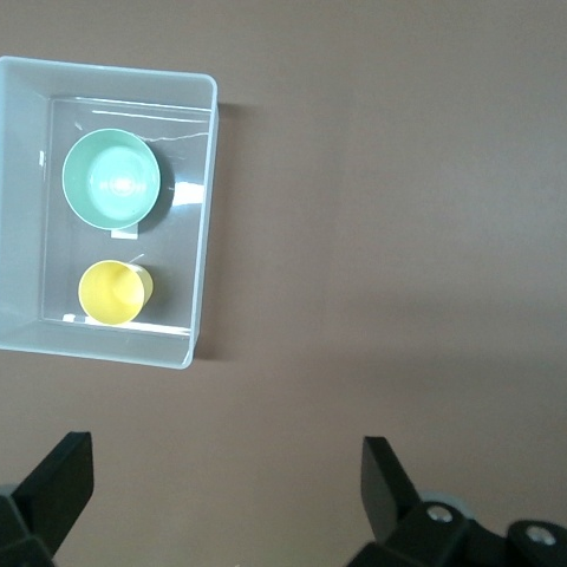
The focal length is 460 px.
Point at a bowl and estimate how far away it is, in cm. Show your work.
Location: (110, 177)
Opposite edges: (111, 129), (111, 229)
Span in pixels = 229 - 129 = 100 px
Actual span ≈ 12.4 cm
Depth = focal length × actual span / span in pixels = 460 × 12.4 / 100 = 57.0 cm
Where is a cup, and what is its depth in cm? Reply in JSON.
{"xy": [112, 294], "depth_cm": 57.4}
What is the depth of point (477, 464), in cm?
61.9
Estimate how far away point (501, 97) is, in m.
0.566
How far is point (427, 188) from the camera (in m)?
0.580
